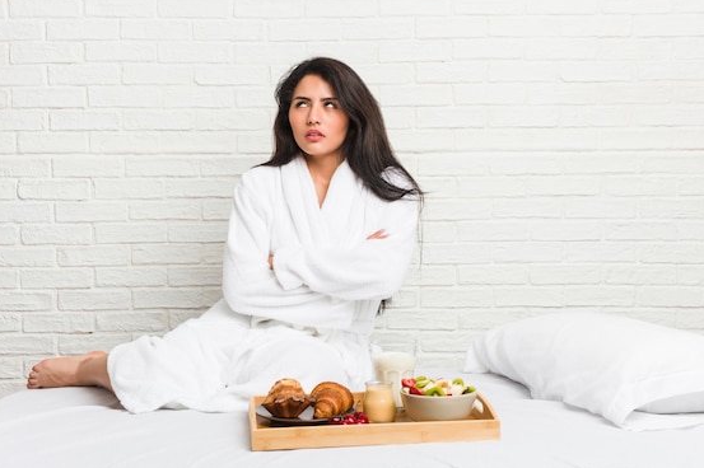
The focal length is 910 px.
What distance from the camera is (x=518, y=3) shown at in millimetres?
3395

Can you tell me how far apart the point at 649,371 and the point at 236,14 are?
2.02 metres

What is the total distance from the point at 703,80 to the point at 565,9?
59cm

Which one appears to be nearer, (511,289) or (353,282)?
(353,282)

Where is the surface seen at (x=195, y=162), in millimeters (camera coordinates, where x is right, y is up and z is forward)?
(-587, 270, 3407)

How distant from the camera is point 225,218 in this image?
11.2ft

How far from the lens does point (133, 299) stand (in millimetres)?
3428

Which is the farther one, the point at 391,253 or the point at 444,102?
the point at 444,102

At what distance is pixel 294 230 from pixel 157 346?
0.58m

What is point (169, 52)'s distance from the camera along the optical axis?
11.1 feet

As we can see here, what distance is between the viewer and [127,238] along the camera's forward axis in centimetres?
342

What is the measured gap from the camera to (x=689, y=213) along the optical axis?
11.3 ft

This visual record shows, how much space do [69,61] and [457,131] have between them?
4.84 feet

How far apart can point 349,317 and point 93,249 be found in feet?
3.94

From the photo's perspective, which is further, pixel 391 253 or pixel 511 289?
pixel 511 289

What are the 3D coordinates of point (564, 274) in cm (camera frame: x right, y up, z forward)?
(81, -15, 346)

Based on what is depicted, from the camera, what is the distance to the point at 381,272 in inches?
105

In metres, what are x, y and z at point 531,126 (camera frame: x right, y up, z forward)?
(0.68, 0.40, 3.42)

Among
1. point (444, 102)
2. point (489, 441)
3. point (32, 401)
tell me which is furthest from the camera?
point (444, 102)

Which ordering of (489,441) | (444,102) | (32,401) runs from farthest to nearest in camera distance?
1. (444,102)
2. (32,401)
3. (489,441)

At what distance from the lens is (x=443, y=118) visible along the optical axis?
341cm

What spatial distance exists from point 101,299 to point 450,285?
132cm

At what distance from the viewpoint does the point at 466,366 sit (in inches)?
114
